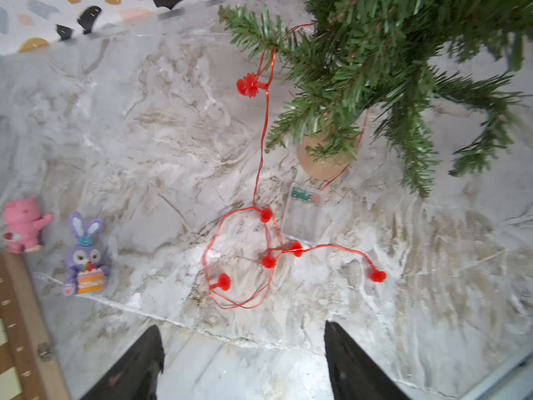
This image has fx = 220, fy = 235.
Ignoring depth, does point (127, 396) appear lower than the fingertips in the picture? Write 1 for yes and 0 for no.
1.
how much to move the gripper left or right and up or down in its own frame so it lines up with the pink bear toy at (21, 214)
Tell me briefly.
Shift 279 millimeters to the left and 45 millimeters down.
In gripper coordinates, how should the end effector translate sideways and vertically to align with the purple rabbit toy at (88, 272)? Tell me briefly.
It's 185 millimeters to the left and 94 millimeters down.
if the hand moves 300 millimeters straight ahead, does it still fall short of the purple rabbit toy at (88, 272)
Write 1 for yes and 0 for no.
0
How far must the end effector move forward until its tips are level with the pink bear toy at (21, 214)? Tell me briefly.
Looks like 185 millimeters.
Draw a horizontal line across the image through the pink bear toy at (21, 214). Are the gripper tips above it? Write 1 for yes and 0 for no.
0.
